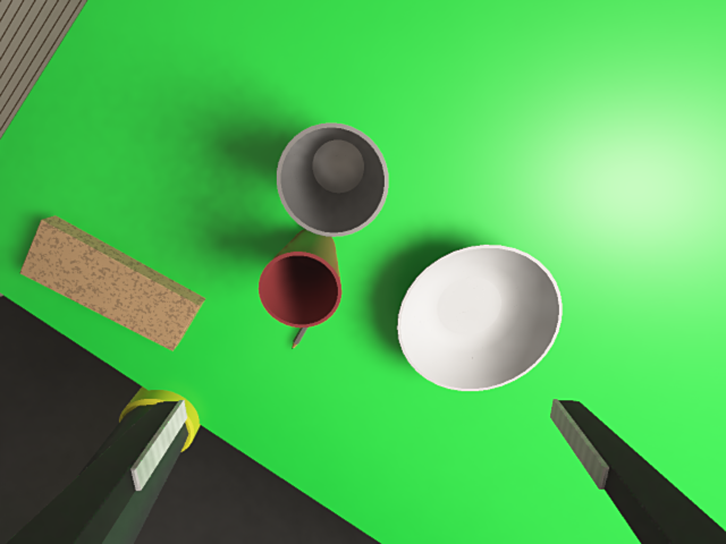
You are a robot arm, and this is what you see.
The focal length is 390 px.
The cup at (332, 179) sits 389mm from the camera.
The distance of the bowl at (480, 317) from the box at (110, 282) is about 402mm.
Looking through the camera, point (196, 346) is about 458mm away.
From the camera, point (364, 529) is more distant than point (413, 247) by 154mm.
